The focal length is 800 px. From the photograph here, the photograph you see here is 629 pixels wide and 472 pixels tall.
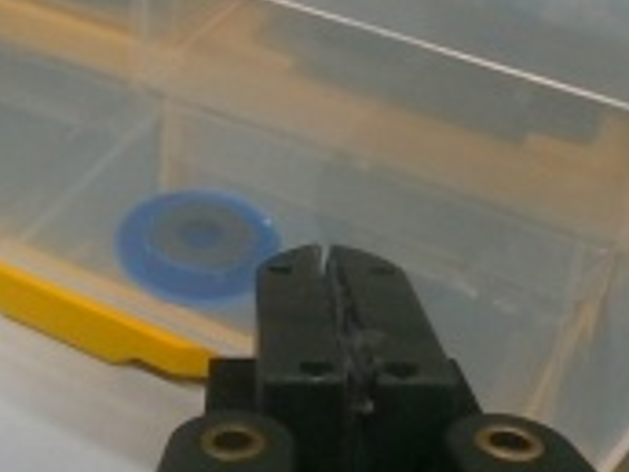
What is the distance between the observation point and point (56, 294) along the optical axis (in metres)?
0.264

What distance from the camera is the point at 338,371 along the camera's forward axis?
83mm

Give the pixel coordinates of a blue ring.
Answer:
[202,232]

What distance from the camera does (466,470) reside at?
0.071 metres

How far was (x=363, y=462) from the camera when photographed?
82mm

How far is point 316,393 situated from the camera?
81 mm

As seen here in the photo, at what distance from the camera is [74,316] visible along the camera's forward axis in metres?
0.266
